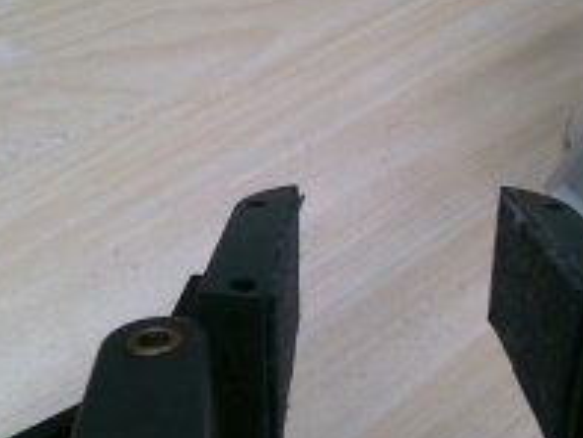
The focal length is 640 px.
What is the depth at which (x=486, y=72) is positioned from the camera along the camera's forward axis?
238 mm

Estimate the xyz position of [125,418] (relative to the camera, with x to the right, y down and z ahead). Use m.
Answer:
(-0.016, 0.020, 0.064)

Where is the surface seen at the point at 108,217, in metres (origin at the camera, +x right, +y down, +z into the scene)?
(-0.051, 0.000, 0.187)

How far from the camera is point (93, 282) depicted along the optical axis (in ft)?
0.576

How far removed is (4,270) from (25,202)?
0.022 m

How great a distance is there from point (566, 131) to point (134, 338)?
0.190 m

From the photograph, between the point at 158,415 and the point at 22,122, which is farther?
the point at 22,122

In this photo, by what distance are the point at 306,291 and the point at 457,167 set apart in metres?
0.070

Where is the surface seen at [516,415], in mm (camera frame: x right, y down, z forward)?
(59, 52, 163)

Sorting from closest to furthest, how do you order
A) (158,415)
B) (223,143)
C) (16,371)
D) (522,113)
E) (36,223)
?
(158,415)
(16,371)
(36,223)
(223,143)
(522,113)

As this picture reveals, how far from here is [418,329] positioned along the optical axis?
0.574 ft

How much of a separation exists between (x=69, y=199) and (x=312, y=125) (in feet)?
0.257

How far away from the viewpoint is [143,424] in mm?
63

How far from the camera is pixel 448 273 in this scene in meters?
0.186

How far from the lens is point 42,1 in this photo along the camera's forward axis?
0.774 feet

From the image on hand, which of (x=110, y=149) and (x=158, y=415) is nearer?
(x=158, y=415)

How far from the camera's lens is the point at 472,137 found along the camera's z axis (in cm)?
21.8

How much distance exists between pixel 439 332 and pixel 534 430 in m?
0.036

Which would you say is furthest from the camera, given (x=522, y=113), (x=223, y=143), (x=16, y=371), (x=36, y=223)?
(x=522, y=113)

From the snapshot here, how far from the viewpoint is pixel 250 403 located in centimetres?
8.3

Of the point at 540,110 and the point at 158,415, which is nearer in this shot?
the point at 158,415

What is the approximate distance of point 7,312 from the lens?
16.9 cm

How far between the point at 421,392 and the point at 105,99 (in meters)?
0.134
